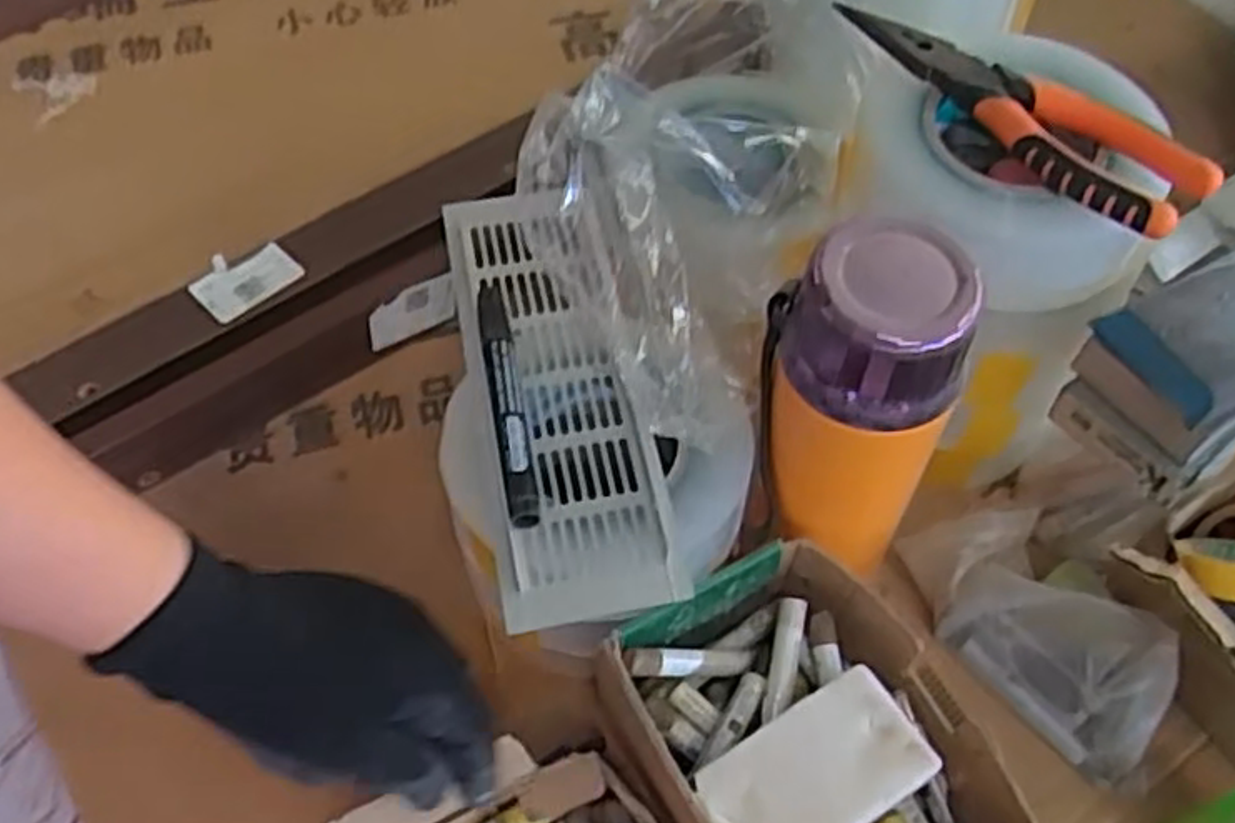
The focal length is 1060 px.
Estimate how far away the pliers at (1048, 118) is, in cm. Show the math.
Opposite edges: (832, 5), (1214, 192)
Actual size across the view ≈ 19.3 cm
Size in pixels = sqrt((1214 - 832)^2 + (192 - 5)^2) = 425 px
Depth = focal length * actual size / size in pixels = 1060 * 19.3 / 425 = 48.1 cm
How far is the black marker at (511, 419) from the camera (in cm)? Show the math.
Opposite edges: (486, 281), (527, 529)
Actual size across the view ≈ 11.4 cm
Size in pixels = sqrt((527 - 486)^2 + (529 - 281)^2) = 251 px
Depth = focal length * actual size / size in pixels = 1060 * 11.4 / 251 = 48.1 cm
